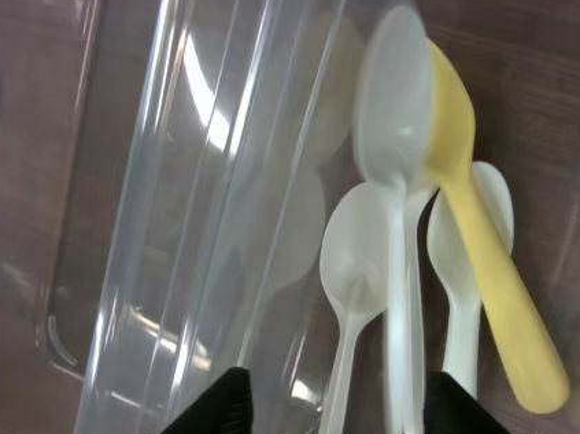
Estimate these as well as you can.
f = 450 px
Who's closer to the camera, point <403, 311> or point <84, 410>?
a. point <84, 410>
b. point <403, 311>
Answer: b.
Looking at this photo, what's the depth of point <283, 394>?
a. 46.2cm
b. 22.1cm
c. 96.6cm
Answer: b.
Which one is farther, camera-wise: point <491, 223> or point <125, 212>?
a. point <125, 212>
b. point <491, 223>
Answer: a.
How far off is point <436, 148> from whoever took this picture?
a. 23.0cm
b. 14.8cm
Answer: b.
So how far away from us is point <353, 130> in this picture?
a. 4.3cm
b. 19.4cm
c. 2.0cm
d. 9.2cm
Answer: b.
